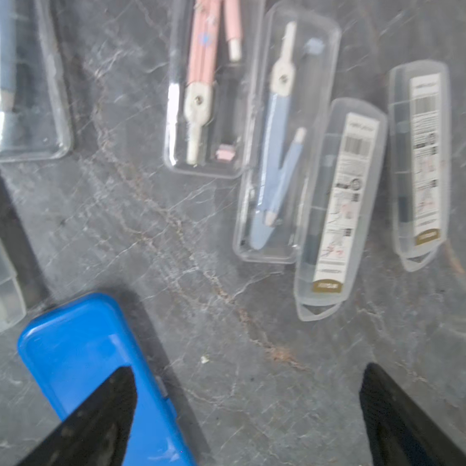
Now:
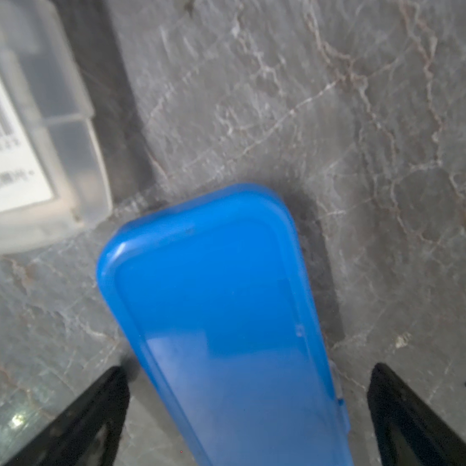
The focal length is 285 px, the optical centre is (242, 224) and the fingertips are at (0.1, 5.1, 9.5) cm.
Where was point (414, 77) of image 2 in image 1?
[173, 235]
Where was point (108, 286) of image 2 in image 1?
[23, 352]
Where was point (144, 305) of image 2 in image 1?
[43, 359]
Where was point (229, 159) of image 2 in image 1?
[89, 280]
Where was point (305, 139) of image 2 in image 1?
[126, 267]
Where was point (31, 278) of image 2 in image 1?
out of view
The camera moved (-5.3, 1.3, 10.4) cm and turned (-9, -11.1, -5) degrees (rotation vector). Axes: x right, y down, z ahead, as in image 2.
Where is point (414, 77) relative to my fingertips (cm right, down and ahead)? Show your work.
In image 1: (173, 235)
Lens distortion: small
Corrected for the turn = (173, 235) rotated by (9, 11.1, 5) degrees = (231, 187)
Shift in x = 231 - 414 = -183 px
Pixels from centre = 231 - 242 = -11 px
Depth = (focal length × move right - pixels from centre × move ahead) / shift = (285 × (-5.3) - (-11) × 10.4) / (-183) = (-1510.5 - (-114.4)) / (-183) = -1396.1 / (-183) = 7.6 cm
Right of the camera ≈ 4.6 cm
Down from the camera ≈ -3.7 cm
From the fingertips = (right, down, depth) - fingertips = (4.6, -3.7, 7.6) - (0.1, 5.1, 9.5) = (4.5, -8.8, -1.9) cm
Would the fingertips close on that exact spot? no
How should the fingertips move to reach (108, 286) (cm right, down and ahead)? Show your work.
In image 1: (23, 352)
Lens distortion: small, but non-square pixels can throw off triangulation
Depth by eye ≈ 7.5 cm
Right of the camera = (x - centre x) × depth / focal length = (108 - 242) × 7.5 / 285 = -3.5 cm
Down from the camera = (y - centre y) × depth / focal length = (286 - 224) × 7.5 / 285 = 1.6 cm
From the fingertips = (right, down, depth) - fingertips = (-3.5, 1.6, 7.5) - (0.1, 5.1, 9.5) = (-3.6, -3.5, -2.0) cm
Would the fingertips close on that exact spot? no
